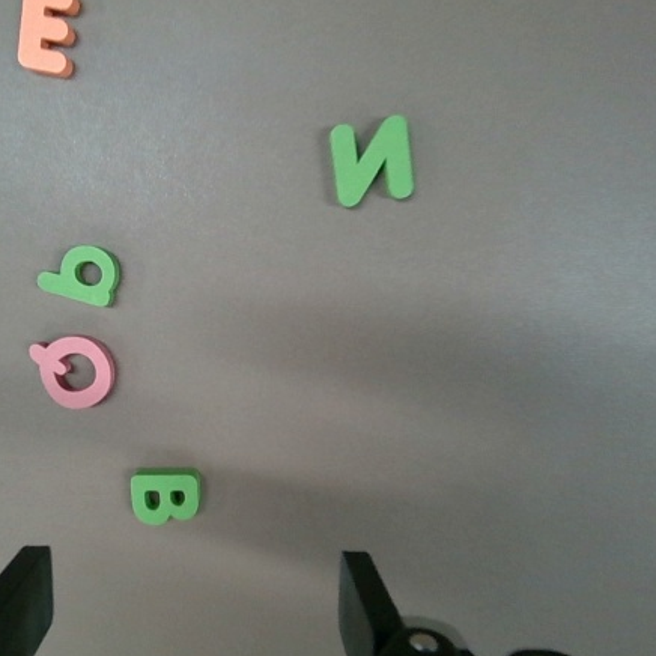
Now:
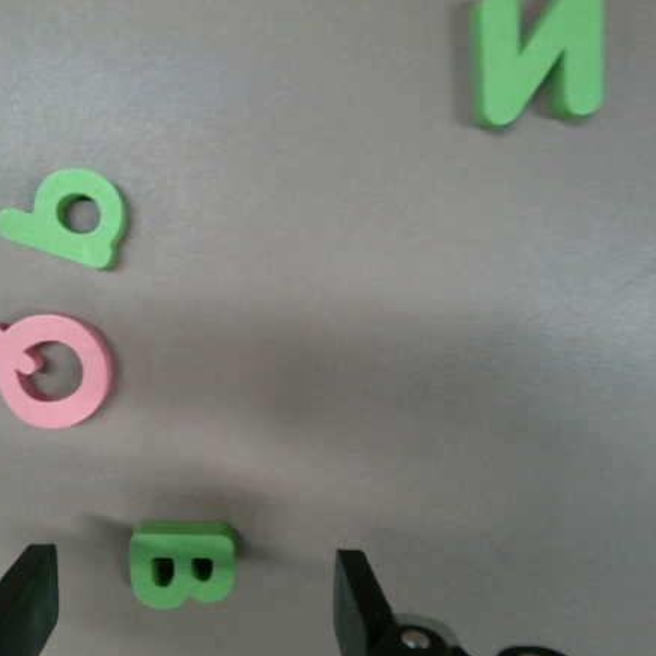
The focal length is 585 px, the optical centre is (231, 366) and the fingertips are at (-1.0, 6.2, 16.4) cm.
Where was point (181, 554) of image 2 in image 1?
[164, 488]
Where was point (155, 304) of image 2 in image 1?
[140, 327]
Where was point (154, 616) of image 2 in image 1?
[148, 530]
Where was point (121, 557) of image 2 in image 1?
[125, 491]
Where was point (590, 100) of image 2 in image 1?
[405, 188]
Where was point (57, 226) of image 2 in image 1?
[76, 281]
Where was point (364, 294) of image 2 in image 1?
[274, 315]
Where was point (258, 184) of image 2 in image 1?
[200, 248]
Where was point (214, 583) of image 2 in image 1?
[186, 506]
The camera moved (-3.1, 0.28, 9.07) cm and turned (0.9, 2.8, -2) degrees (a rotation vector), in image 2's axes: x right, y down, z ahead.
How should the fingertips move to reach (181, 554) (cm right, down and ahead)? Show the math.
Same point in image 1: (164, 488)
Lens distortion: small
With the camera's turn undone = (164, 488) rotated by (-0.9, -2.8, 2) degrees = (130, 496)
Parallax in y = 496 - 554 = -58 px
Pixels from centre = 496 - 366 = 130 px
Depth = (focal length · move down - pixels from centre · move ahead) / parallax = (585 · 0.28 - 130 · 9.07) / (-58) = (163.8 - 1179.1) / (-58) = -1015.3 / (-58) = 17.5 cm
Right of the camera = (x - centre x) · depth / focal length = (181 - 231) · 17.5 / 585 = -1.5 cm
Down from the camera = (y - centre y) · depth / focal length = (554 - 366) · 17.5 / 585 = 5.6 cm
From the fingertips = (right, down, depth) - fingertips = (-1.5, 5.6, 17.5) - (-1.0, 6.2, 16.4) = (-0.5, -0.6, 1.1) cm
Between the fingers? maybe
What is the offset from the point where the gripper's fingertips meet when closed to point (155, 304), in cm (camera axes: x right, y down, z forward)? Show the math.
Same point in image 1: (140, 327)
Lens distortion: small
With the camera's turn undone = (140, 327) rotated by (-0.9, -2.8, 2) degrees = (112, 332)
Parallax in x = 112 - 155 = -43 px
Pixels from centre = 112 - 231 = -119 px
Depth = (focal length · move right - pixels from centre · move ahead) / parallax = (585 · (-3.1) - (-119) · 9.07) / (-43) = (-1813.5 - (-1079.33)) / (-43) = -734.17 / (-43) = 17.1 cm
Right of the camera = (x - centre x) · depth / focal length = (155 - 231) · 17.1 / 585 = -2.2 cm
Down from the camera = (y - centre y) · depth / focal length = (304 - 366) · 17.1 / 585 = -1.8 cm
From the fingertips = (right, down, depth) - fingertips = (-2.2, -1.8, 17.1) - (-1.0, 6.2, 16.4) = (-1.2, -8.0, 0.7) cm
Between the fingers? no
